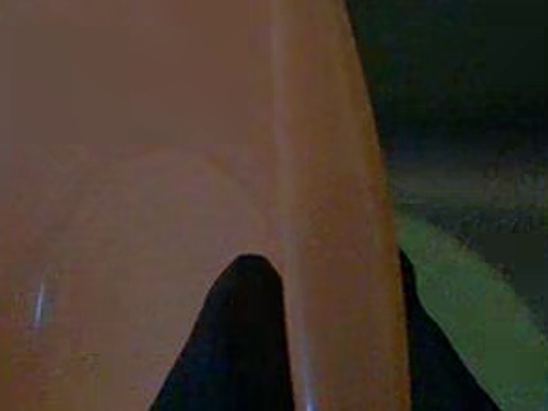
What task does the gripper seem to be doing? Gripping an orange, plate-like object by its rim
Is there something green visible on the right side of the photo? Yes, a green shape with a curved edge is visible on the right.
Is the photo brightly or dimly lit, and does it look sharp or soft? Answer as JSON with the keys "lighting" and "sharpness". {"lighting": "dim", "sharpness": "soft"}
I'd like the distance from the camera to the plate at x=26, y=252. Approximately 18.0 centimetres.
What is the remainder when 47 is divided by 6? The remainder is 5
